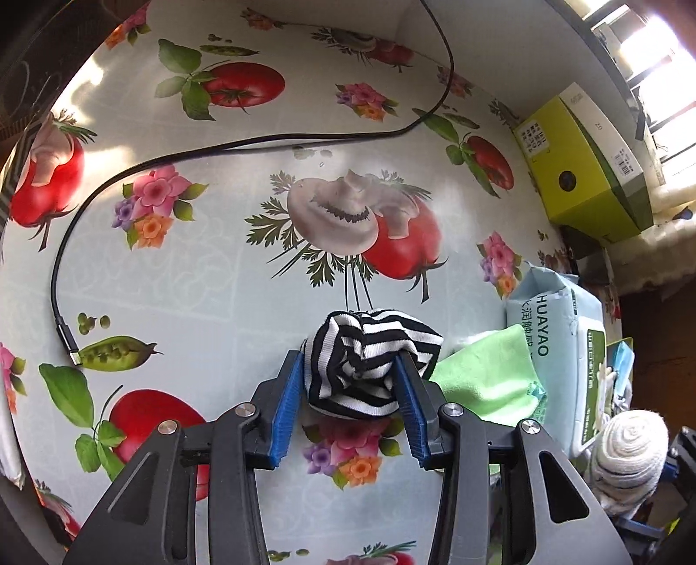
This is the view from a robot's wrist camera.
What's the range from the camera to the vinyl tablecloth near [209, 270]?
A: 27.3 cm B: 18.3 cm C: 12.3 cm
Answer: C
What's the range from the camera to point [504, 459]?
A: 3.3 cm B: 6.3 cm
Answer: B
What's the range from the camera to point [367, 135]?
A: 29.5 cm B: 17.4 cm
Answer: B
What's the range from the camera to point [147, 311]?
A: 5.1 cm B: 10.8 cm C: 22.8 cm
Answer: B
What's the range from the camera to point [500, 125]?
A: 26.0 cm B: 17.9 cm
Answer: A
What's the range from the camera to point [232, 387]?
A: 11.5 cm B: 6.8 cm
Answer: A
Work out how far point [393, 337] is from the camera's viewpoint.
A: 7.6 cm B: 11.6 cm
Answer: B
